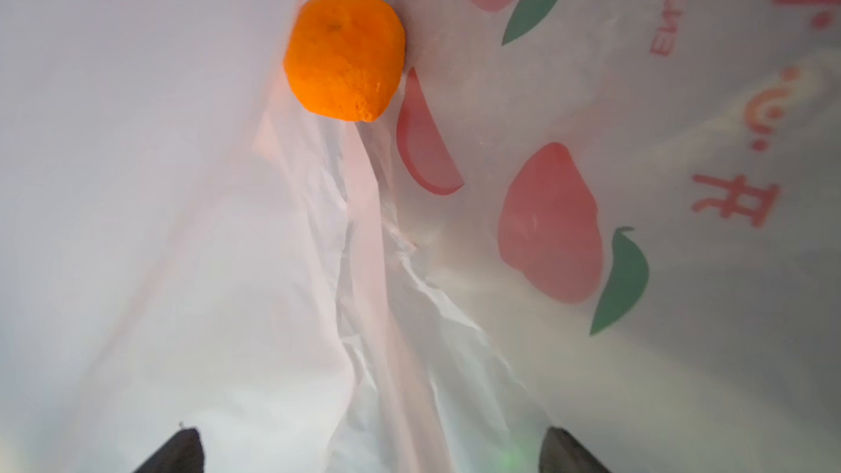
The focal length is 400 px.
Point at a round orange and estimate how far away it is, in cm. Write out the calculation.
Location: (345, 56)
Edge pixels: (290, 40), (403, 68)
Apparent span = √((403 − 290)² + (68 − 40)²) = 116 px
Actual span ≈ 5.3 cm
Depth = focal length × actual span / apparent span = 400 × 5.3 / 116 = 18.3 cm
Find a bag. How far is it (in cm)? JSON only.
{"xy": [43, 189], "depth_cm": 36.6}
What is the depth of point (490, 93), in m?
0.163
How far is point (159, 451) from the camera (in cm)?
8.0
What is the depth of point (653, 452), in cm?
16.5
